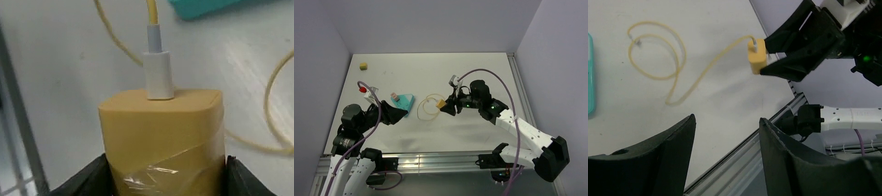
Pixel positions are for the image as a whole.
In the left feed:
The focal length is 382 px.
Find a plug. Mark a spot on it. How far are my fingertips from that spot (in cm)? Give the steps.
Where the fingertips would meet: at (168, 166), depth ~ 14.9 cm
Plug: at (163, 151), depth ~ 12.6 cm
Ahead = object depth - fingertip depth = 12.6 - 14.9 = -2.3 cm
Right of the fingertips ~ -0.1 cm
Down from the fingertips ~ -0.8 cm
Total distance = sqrt(ahead**2 + right**2 + down**2) = sqrt((-2.3)**2 + (-0.1)**2 + (-0.8)**2) = 2.4 cm
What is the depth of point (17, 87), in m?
0.443
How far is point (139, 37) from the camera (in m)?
0.417
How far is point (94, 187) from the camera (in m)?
0.116
